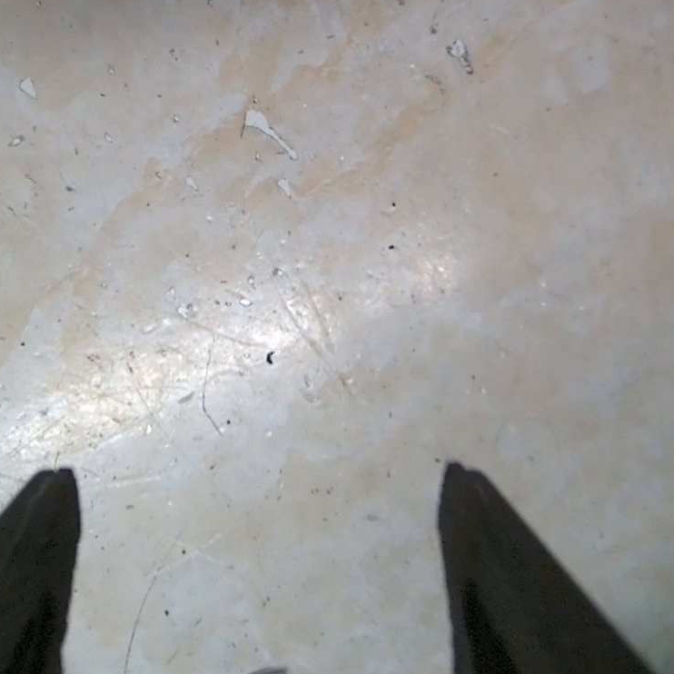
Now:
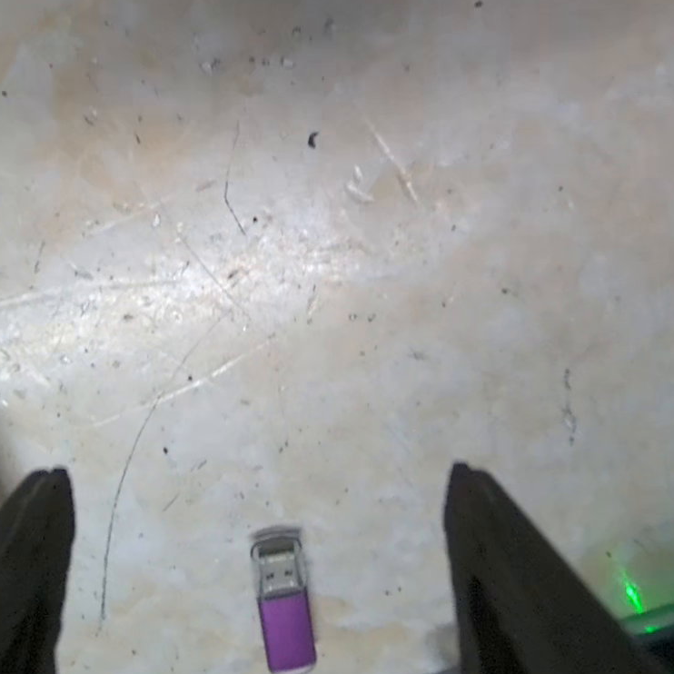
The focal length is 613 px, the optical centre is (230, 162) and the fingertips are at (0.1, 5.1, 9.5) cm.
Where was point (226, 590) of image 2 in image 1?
out of view
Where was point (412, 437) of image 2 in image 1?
[374, 584]
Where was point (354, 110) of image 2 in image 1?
[301, 332]
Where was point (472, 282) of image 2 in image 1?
[410, 455]
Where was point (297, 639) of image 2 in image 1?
out of view
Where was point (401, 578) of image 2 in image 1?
out of view
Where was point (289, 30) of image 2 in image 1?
[244, 278]
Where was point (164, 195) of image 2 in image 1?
[153, 408]
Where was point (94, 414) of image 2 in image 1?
[105, 587]
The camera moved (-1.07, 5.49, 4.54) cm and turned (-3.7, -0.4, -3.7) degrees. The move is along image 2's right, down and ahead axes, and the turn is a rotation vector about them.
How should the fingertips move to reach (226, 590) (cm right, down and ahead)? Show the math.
Match in image 1: out of view, so can't triangulate
Depth by eye ≈ 20.9 cm
Right of the camera ≈ -0.2 cm
Down from the camera ≈ 13.7 cm
From the fingertips = (right, down, depth) − fingertips = (-0.2, 13.7, 20.9) − (0.1, 5.1, 9.5) = (-0.3, 8.6, 11.4) cm
Would the fingertips close on that exact spot? no
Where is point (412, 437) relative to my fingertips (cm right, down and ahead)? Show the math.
Match in image 1: (374, 584)
Lens distortion: small, but non-square pixels can throw off triangulation
Depth by eye ≈ 19.5 cm
Right of the camera ≈ 5.8 cm
Down from the camera ≈ 8.2 cm
From the fingertips = (right, down, depth) − fingertips = (5.8, 8.2, 19.5) − (0.1, 5.1, 9.5) = (5.7, 3.1, 10.0) cm
Would the fingertips close on that exact spot? no
